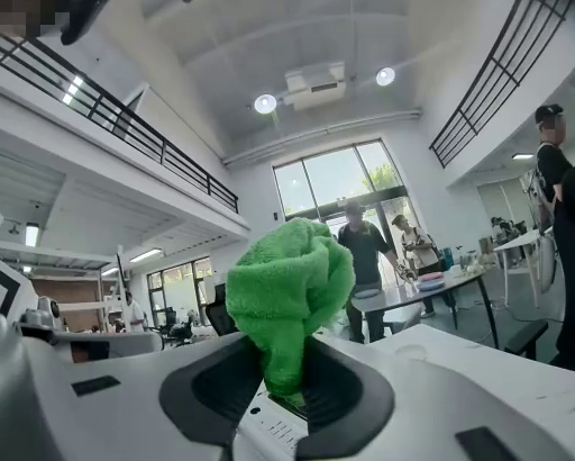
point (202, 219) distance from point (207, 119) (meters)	2.95
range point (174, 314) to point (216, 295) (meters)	4.37
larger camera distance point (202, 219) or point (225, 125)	point (225, 125)
